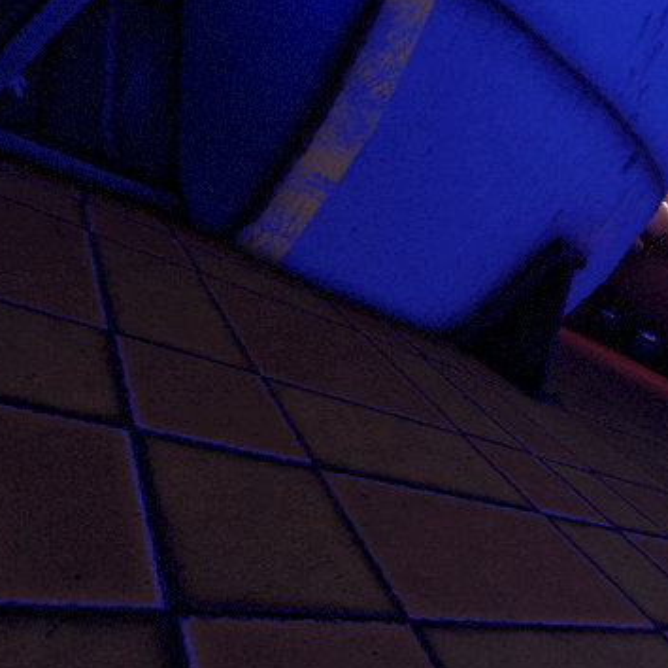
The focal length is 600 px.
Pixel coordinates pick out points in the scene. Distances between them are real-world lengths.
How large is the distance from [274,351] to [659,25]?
3.07 meters

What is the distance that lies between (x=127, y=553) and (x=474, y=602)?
28.0 inches

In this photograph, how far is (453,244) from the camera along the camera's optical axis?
3.51m

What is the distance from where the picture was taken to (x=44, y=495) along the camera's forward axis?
0.94m

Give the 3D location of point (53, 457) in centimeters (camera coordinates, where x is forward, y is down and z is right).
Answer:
(103, 20, -45)

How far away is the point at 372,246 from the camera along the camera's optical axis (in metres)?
3.40

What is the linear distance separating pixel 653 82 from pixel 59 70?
3.38 m

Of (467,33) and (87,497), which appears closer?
(87,497)

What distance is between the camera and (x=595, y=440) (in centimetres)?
350

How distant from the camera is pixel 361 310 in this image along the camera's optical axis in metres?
3.57

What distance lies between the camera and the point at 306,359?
7.14ft

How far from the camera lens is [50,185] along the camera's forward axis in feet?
8.57

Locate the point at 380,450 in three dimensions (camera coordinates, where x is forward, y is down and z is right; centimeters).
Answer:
(175, 32, 14)

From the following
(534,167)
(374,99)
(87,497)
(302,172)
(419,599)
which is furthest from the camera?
(534,167)

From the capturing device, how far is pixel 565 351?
8.49 meters

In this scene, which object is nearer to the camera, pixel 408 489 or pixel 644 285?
pixel 408 489

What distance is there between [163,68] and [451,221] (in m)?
1.76

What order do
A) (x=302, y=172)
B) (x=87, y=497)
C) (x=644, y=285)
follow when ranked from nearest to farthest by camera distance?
(x=87, y=497), (x=302, y=172), (x=644, y=285)

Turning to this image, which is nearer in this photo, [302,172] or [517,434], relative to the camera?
[517,434]

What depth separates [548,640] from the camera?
1265mm

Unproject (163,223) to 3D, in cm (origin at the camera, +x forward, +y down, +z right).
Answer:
(304, -57, -85)

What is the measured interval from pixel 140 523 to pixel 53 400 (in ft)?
1.10

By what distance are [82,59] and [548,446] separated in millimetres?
2921
